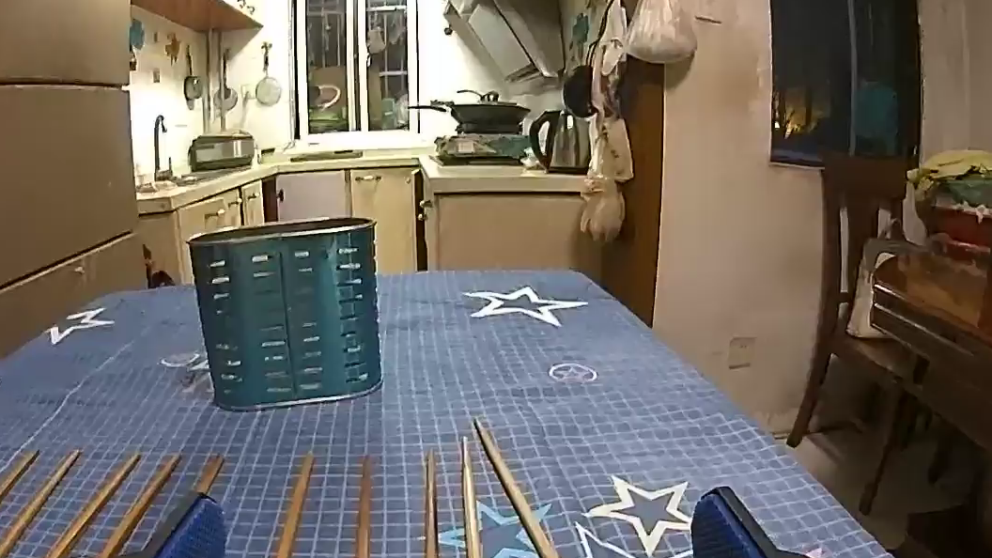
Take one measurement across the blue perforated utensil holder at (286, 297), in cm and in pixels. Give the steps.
Physical span ≈ 14.6 cm
Edges: (201, 323), (375, 302)
Apparent span = √((375 − 201)² + (323 − 302)²) = 175 px
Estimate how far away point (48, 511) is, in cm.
30.6
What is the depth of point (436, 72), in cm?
335.5
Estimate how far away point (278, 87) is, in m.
3.248
